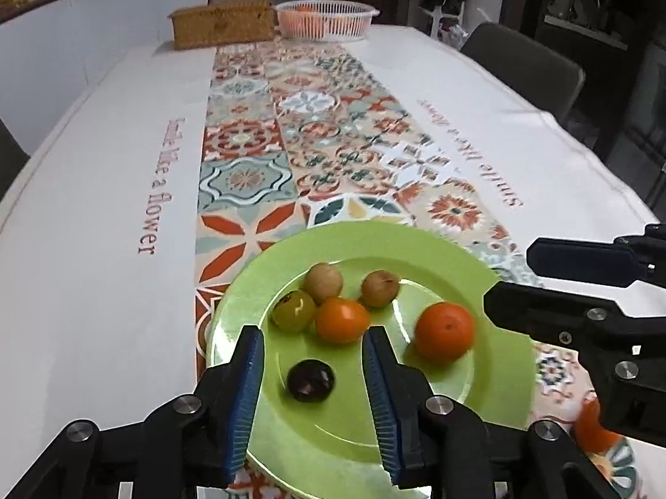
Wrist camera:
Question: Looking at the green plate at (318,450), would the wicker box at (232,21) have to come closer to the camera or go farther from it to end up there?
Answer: Closer

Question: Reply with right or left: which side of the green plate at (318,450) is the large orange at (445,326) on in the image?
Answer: Right

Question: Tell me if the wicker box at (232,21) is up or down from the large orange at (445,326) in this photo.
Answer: Up

